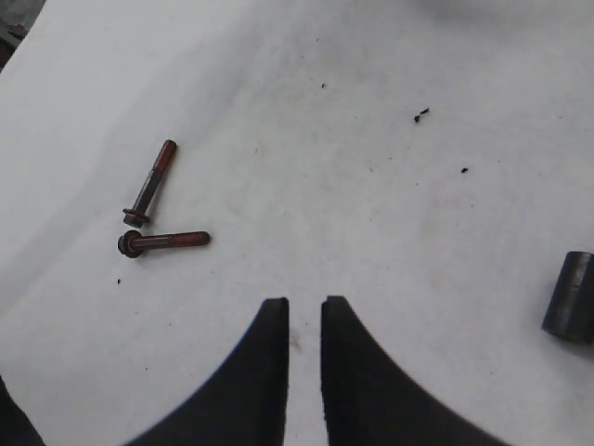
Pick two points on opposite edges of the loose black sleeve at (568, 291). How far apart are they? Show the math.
Actual span ≈ 3.5 cm
Endpoints: (568, 252), (568, 341)
Apparent span = 341 - 252 = 89 px
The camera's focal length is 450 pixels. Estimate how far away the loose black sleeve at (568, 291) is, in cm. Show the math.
Depth = focal length · actual span / apparent span = 450 · 3.5 / 89 = 17.7 cm
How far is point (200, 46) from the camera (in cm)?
39.9
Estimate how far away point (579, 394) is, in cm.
17.7
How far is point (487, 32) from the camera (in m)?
0.26
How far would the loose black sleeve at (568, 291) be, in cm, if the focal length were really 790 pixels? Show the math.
Depth = focal length · actual span / apparent span = 790 · 3.5 / 89 = 31.1 cm
